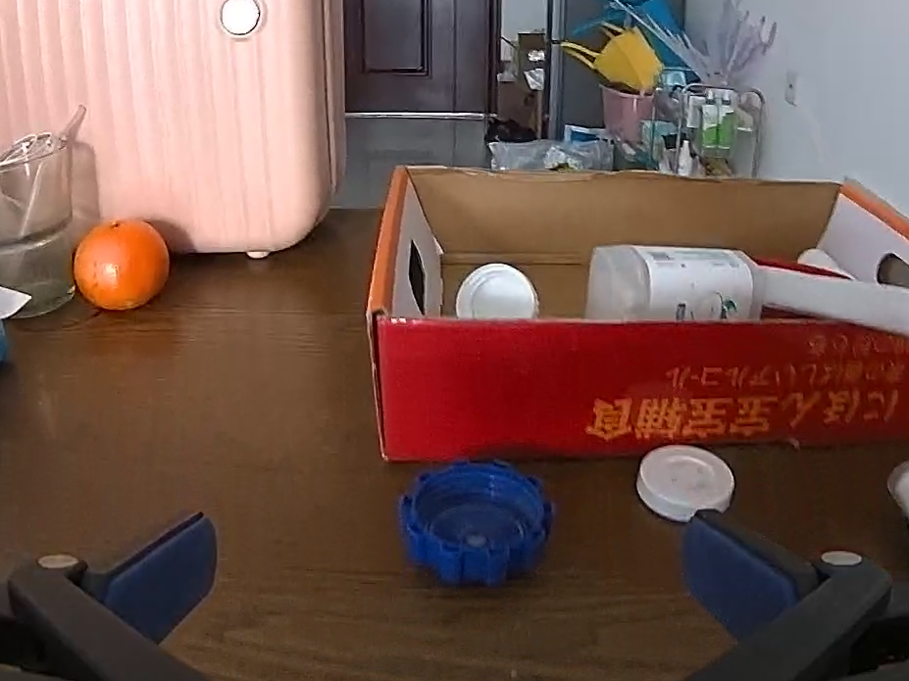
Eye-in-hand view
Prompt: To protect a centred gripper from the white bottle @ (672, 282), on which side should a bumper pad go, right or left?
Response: right

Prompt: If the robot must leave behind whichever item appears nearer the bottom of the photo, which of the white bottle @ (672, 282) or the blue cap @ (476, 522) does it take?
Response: the white bottle

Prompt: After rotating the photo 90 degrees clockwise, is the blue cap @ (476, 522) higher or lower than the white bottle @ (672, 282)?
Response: higher

